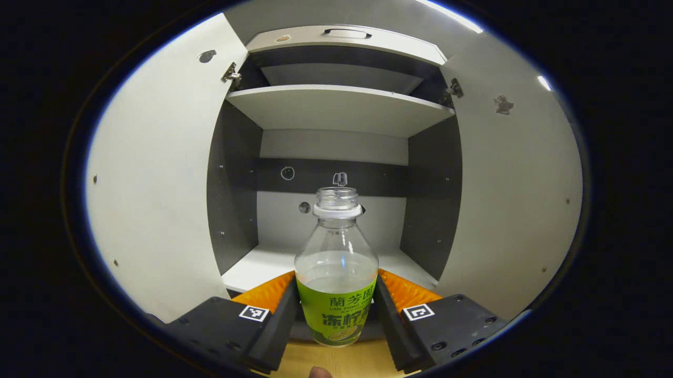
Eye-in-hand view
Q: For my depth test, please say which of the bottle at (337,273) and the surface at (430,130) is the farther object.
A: The surface at (430,130)
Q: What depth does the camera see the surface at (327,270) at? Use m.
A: 0.094 m
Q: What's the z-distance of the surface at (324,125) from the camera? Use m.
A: 0.476 m
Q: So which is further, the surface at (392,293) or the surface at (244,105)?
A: The surface at (244,105)
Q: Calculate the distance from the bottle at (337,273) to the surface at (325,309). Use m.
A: 0.038 m
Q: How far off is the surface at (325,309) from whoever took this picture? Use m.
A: 0.091 m
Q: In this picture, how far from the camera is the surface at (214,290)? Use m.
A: 0.204 m
